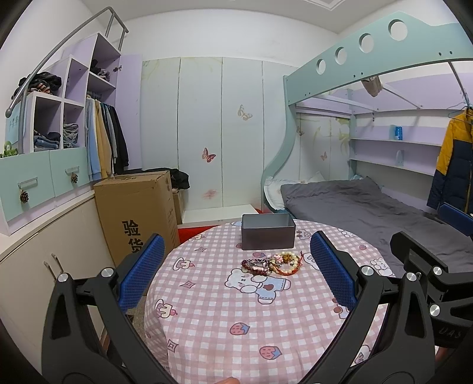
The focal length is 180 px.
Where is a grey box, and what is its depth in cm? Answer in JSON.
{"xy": [270, 231], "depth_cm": 44.9}
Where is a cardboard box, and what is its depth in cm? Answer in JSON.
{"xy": [178, 195], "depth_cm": 132.9}
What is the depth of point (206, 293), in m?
0.305
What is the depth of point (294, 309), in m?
0.252
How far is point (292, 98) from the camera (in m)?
1.511
